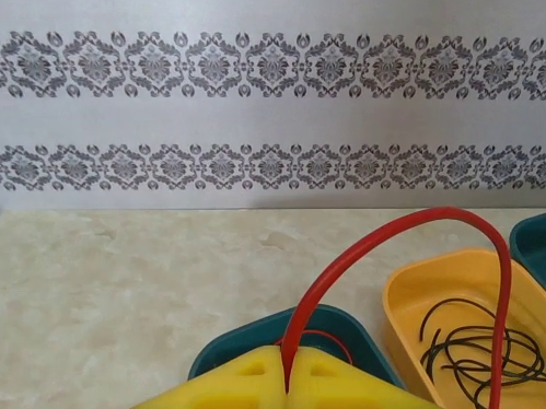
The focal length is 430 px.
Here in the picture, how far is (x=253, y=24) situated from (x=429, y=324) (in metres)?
0.357

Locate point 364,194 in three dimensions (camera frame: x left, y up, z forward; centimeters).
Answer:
(-12.2, 1.4, 57.0)

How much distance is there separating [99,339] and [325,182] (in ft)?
1.047

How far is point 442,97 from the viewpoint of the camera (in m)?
0.474

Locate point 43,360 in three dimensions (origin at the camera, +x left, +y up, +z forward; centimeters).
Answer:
(23.0, -15.6, 42.9)

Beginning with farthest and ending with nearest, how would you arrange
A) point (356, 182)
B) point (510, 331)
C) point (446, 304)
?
point (356, 182) > point (446, 304) > point (510, 331)

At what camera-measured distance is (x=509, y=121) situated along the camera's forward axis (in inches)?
19.53

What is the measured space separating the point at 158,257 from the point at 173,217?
69 mm

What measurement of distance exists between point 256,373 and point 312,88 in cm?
41.5

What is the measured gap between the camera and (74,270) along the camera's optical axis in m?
0.508

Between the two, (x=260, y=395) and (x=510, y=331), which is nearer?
(x=260, y=395)

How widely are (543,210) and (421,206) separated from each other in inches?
6.89

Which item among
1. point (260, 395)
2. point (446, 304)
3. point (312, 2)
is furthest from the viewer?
point (446, 304)

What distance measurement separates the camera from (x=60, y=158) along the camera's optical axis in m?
0.518

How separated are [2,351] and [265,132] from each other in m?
0.358

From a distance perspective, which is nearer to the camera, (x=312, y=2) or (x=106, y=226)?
(x=312, y=2)

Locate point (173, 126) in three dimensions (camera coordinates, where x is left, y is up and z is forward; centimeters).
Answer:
(11.3, 8.8, 49.3)

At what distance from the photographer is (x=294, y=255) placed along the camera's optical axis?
52.7 centimetres

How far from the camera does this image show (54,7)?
40.0cm

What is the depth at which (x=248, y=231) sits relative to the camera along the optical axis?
555 millimetres

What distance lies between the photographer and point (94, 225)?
55.9 cm

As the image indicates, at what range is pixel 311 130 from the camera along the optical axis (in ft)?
1.641

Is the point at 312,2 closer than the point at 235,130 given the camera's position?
Yes
